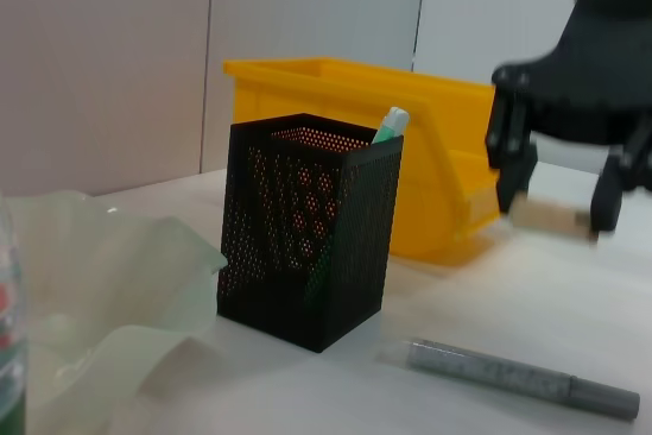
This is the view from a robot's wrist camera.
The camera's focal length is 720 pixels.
Query: For my lab report, what is the width of the pen holder at (310, 200)? Use a full sentence.
Result: From the image, the width of the pen holder at (310, 200) is estimated at 9.6 centimeters.
Query: Guess the length of the pen holder at (310, 200). Use a full sentence.
Result: Taking its longest dimension, the pen holder at (310, 200) measures about 13.5 centimeters.
Query: What is the depth value of the pen holder at (310, 200)? Use a full sentence.
Result: In this image, the depth of the pen holder at (310, 200) is roughly 37.1 centimeters.
